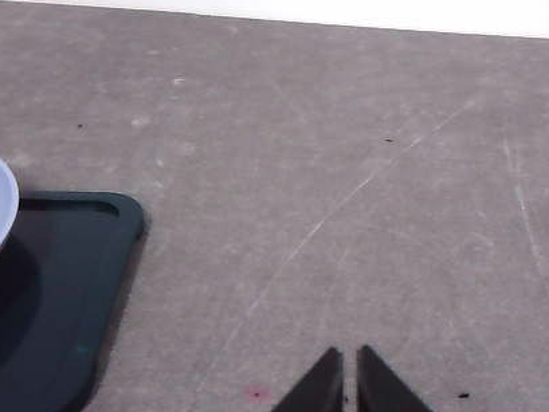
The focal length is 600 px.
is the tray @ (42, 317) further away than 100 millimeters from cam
yes
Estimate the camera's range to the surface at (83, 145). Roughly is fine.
approximately 43 centimeters
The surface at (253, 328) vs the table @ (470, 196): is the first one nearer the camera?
yes
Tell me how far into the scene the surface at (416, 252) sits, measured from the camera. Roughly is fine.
approximately 34 centimeters
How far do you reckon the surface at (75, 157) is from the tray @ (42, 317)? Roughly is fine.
approximately 15 centimeters
